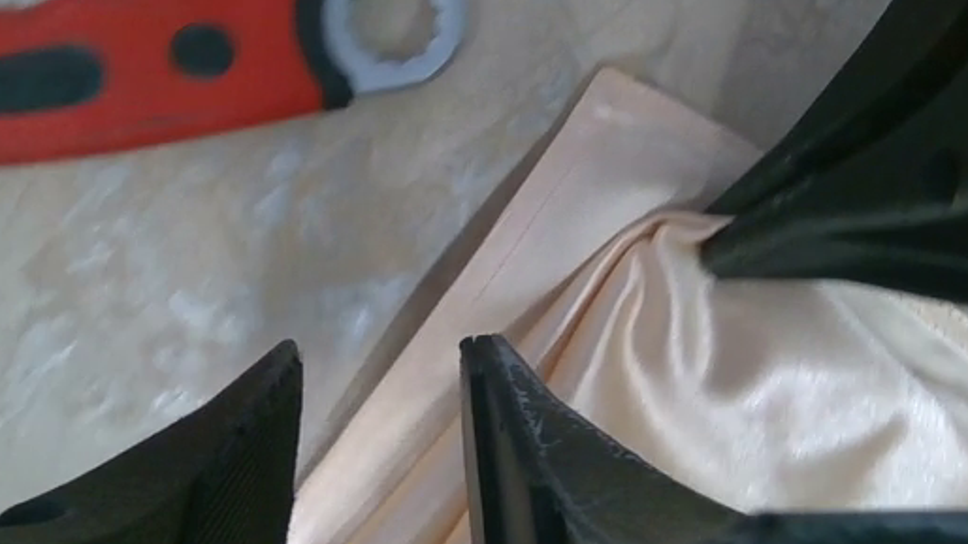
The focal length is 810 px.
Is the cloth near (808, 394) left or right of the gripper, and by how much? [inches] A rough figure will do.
Around 4 in to the right.
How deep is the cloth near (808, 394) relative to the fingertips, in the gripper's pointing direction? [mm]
Roughly 17 mm ahead of the tips.
